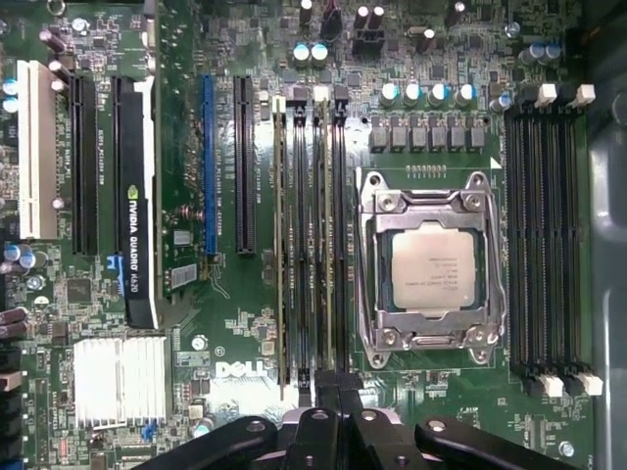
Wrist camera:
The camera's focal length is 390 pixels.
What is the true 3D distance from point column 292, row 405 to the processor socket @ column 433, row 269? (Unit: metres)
0.101 metres.

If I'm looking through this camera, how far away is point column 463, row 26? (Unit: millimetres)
208 millimetres.

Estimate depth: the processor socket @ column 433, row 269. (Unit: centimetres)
19.9 centimetres.

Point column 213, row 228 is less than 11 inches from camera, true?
Yep.

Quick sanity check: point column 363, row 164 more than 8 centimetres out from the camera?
Yep.

